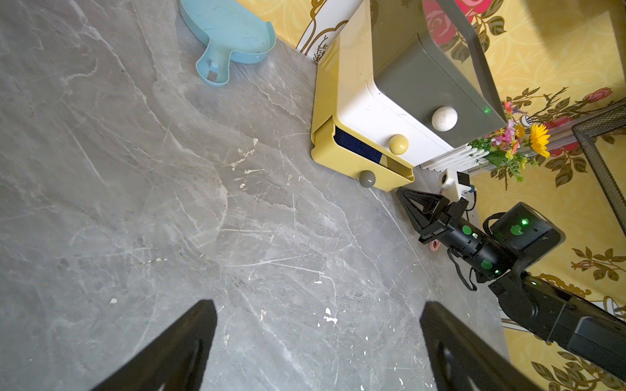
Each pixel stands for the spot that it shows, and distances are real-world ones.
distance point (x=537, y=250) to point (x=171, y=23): 60 centimetres.
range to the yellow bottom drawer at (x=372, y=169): 37 centimetres.
